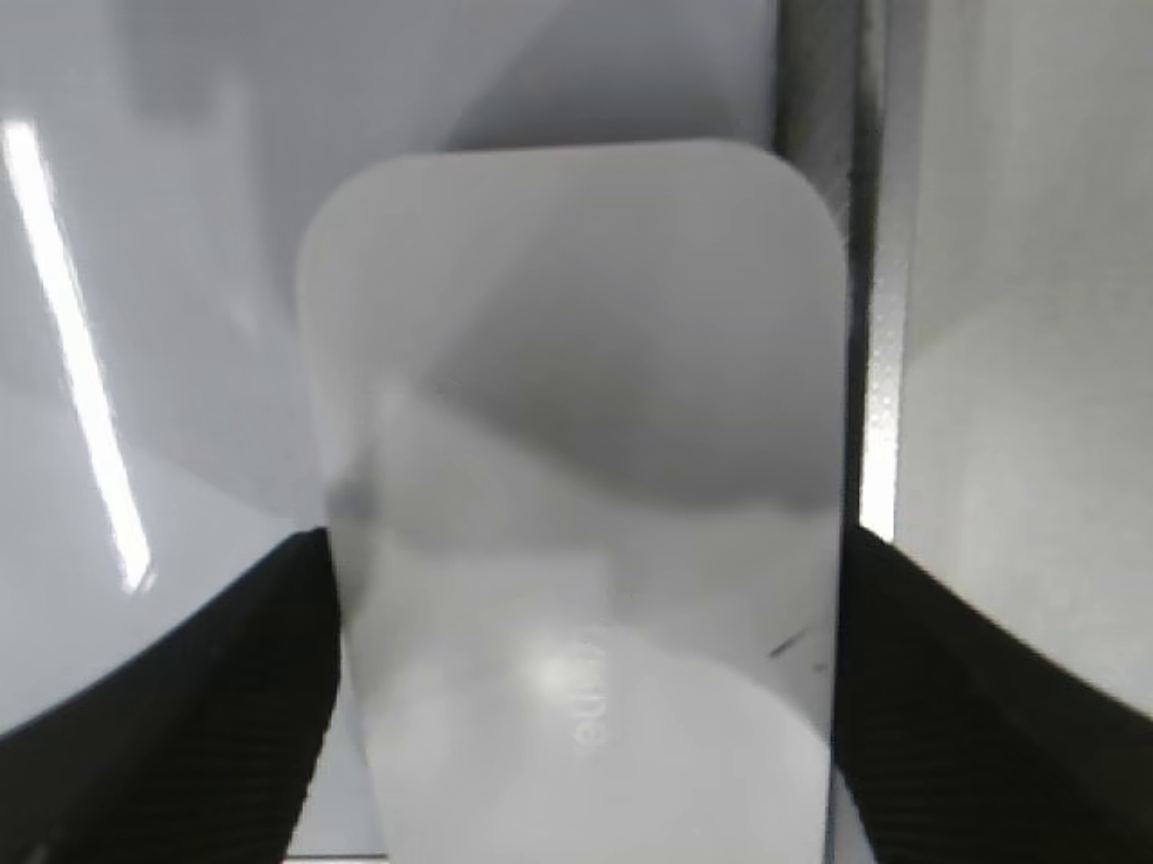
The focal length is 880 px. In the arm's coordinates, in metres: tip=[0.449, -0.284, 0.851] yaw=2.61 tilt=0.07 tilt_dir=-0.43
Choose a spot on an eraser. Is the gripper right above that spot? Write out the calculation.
Eraser: pixel (577, 488)
Spot straight below the gripper: (571, 584)
Error right in the image ≈ 0.001 m
Error up in the image ≈ 0.019 m
Image right, in the arm's axes = (cos(yaw), sin(yaw)) = (cos(2.61), sin(2.61)) = (-0.862, 0.507)
Image up, in the arm's axes = (-sin(yaw), cos(yaw)) = (-0.507, -0.862)
Move = error right * image right + error up * image up = 0.001 * (-0.862, 0.507) + 0.019 * (-0.507, -0.862) = (-0.010, -0.016) m
New position = tip + move = (0.449, -0.284) + (-0.010, -0.016) = (0.439, -0.300) m
Distance to move = sqrt((-0.010)^2 + (-0.016)^2) = 0.019 m
Lined up (within 0.02 m)? 0.019 < 0.02, so yes
